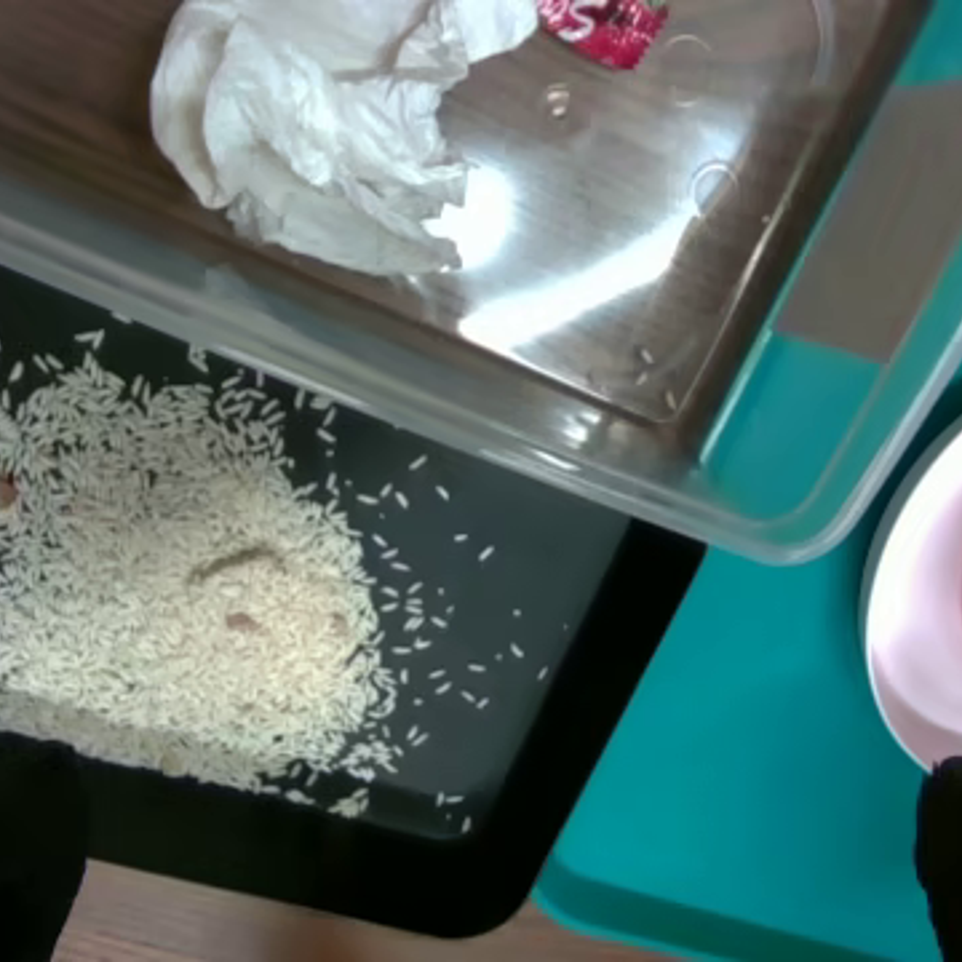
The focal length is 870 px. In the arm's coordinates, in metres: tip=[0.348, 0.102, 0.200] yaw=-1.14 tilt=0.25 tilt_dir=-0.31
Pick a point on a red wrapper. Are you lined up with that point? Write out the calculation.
Red wrapper: pixel (607, 49)
Going straight down, the gripper lands at: (401, 422)
Offset right in the image ≈ 0.062 m
Offset up in the image ≈ 0.114 m
Image right, in the arm's axes = (cos(yaw), sin(yaw)) = (cos(-1.14), sin(-1.14)) = (0.418, -0.909)
Image up, in the arm's axes = (-sin(yaw), cos(yaw)) = (0.909, 0.418)
Move = offset right × image right + offset up × image up = 0.062 × (0.418, -0.909) + 0.114 × (0.909, 0.418) = (0.130, -0.009) m
Target = tip + move = (0.348, 0.102) + (0.130, -0.009) = (0.478, 0.093) m
Distance to move = √(0.130² + (-0.009)²) = 0.130 m
Lined up (within 0.02 m)? 0.130 ≥ 0.02, so no
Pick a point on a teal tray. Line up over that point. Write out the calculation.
Teal tray: pixel (738, 832)
Going straight down, the gripper lands at: (401, 422)
Offset right in the image ≈ 0.138 m
Offset up in the image ≈ -0.180 m
Image right, in the arm's axes = (cos(yaw), sin(yaw)) = (cos(-1.14), sin(-1.14)) = (0.418, -0.909)
Image up, in the arm's axes = (-sin(yaw), cos(yaw)) = (0.909, 0.418)
Move = offset right × image right + offset up × image up = 0.138 × (0.418, -0.909) + (-0.180) × (0.909, 0.418) = (-0.106, -0.201) m
Target = tip + move = (0.348, 0.102) + (-0.106, -0.201) = (0.242, -0.099) m
Distance to move = √((-0.106)² + (-0.201)²) = 0.227 m
Lined up before the move (within 0.02 m)? 0.227 ≥ 0.02, so no
